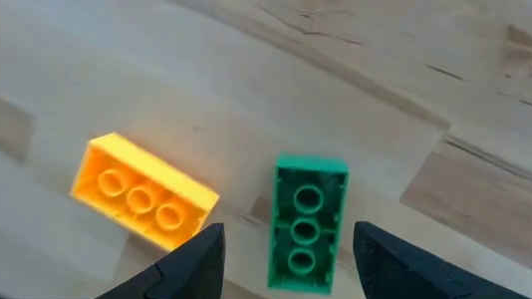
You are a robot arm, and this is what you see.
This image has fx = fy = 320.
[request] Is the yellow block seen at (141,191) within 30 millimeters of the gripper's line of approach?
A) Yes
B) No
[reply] B
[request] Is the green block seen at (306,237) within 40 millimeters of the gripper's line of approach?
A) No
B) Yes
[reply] B
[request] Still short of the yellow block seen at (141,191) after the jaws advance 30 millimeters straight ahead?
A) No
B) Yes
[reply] B
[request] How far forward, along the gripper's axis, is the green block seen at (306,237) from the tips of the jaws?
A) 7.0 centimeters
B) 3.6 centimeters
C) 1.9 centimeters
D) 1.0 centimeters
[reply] B
